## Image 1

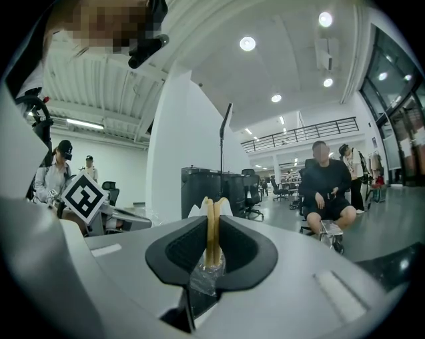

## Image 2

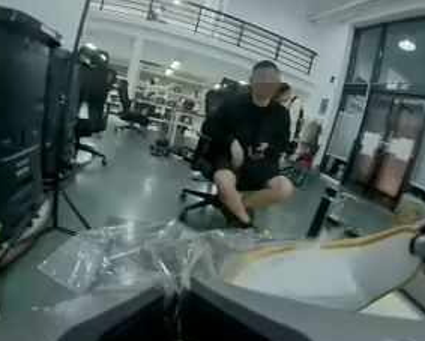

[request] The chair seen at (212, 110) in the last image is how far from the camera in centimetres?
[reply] Approx. 162 cm.
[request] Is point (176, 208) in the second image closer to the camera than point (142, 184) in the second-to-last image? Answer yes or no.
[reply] Yes.
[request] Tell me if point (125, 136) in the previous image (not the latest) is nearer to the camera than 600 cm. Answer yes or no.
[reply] Yes.
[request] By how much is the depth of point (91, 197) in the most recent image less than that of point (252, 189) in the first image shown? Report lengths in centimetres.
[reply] 58 cm.
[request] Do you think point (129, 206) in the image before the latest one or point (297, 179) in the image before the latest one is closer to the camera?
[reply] Point (129, 206) in the image before the latest one.
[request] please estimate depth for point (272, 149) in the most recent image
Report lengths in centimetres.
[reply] Approx. 157 cm.
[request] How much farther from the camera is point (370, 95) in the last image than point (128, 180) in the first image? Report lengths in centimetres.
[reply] 199 cm.
